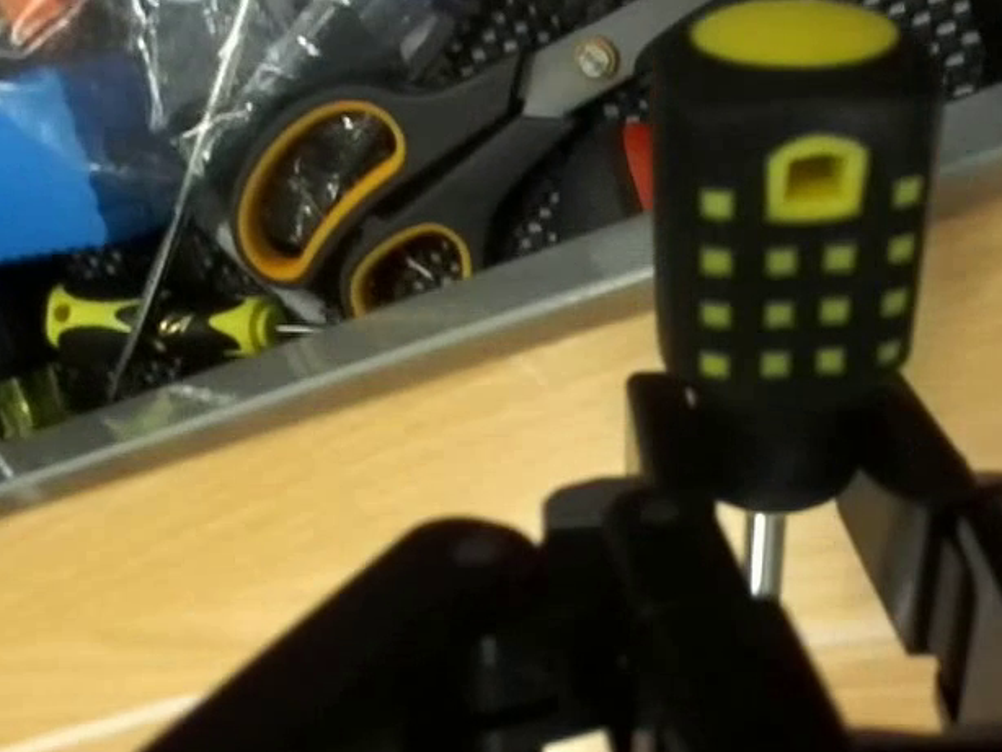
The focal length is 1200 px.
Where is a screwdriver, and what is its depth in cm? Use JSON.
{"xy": [792, 84], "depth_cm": 12.5}
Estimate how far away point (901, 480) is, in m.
0.139
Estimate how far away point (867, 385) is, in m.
0.144
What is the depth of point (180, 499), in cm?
24.8
